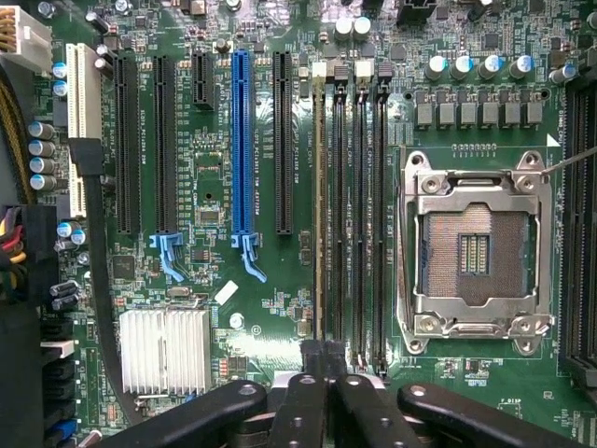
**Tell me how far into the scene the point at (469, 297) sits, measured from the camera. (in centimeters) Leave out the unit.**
18.3

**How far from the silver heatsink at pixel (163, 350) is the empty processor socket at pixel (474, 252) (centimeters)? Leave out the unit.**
16.6

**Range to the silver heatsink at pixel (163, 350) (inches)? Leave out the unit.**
7.4

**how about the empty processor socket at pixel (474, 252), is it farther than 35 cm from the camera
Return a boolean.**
False

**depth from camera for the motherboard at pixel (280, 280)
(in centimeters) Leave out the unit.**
19.2

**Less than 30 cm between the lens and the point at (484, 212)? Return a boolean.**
True

